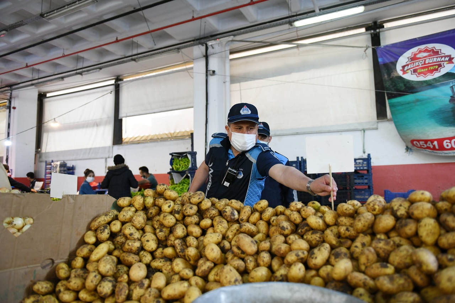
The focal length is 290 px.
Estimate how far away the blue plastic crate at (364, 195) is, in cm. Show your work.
Edges: (353, 194), (372, 194)
Real size ≈ 39.1 cm
Size in pixels = 372 − 353 = 19 px
Distance = focal length × real size ÷ size in pixels = 290 × 39.1 ÷ 19 = 596.8 cm
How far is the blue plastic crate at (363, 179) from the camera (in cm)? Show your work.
Edges: (354, 179), (372, 179)
Real size ≈ 37.4 cm
Size in pixels = 372 − 354 = 18 px
Distance = focal length × real size ÷ size in pixels = 290 × 37.4 ÷ 18 = 602.6 cm
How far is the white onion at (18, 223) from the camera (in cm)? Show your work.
Edges: (11, 224), (25, 224)
Real size ≈ 8.5 cm
Size in pixels = 25 − 11 = 14 px
Distance = focal length × real size ÷ size in pixels = 290 × 8.5 ÷ 14 = 176.1 cm
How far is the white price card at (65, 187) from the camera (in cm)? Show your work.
Edges: (50, 185), (77, 185)
Real size ≈ 19.5 cm
Size in pixels = 77 − 50 = 27 px
Distance = focal length × real size ÷ size in pixels = 290 × 19.5 ÷ 27 = 209.4 cm
